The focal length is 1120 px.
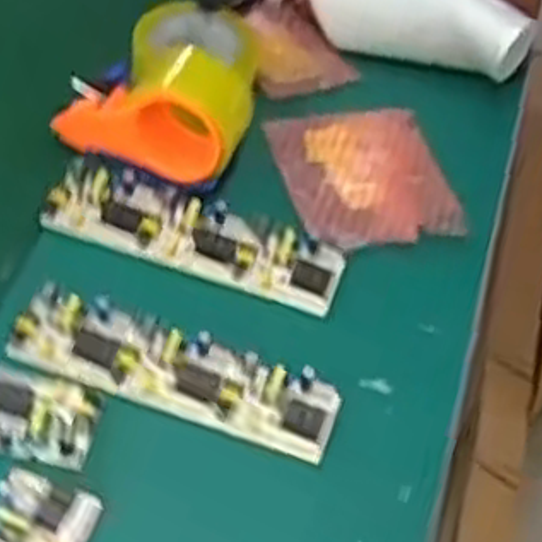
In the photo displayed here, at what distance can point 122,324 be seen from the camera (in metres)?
0.841

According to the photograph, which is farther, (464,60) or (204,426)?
(464,60)

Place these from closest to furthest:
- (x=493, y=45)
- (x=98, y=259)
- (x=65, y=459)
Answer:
(x=65, y=459) → (x=98, y=259) → (x=493, y=45)

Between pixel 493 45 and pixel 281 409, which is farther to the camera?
pixel 493 45

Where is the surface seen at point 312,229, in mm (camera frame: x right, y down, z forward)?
(33, -33, 937)

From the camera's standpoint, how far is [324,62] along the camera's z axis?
3.548 ft

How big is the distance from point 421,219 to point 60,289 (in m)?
0.307

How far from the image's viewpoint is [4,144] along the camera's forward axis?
0.969 meters

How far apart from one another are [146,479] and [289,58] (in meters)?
0.469

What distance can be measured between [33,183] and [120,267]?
0.372ft

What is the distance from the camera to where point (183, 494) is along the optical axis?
767 mm

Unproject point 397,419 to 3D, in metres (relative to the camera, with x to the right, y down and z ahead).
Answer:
(0.093, 0.110, 0.828)

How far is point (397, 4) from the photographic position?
1064mm

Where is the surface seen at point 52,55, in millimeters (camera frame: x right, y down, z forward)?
(-208, -203, 1075)

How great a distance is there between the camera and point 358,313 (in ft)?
2.919

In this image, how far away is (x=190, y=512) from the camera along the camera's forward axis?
2.493ft

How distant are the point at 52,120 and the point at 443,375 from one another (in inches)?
16.16

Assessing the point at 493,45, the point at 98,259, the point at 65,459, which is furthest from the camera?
the point at 493,45

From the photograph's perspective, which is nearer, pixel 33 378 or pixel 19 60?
pixel 33 378

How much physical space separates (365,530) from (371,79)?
475mm

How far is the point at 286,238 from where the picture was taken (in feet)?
3.017

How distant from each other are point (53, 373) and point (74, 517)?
0.124 metres

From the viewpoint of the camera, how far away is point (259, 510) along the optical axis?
768mm
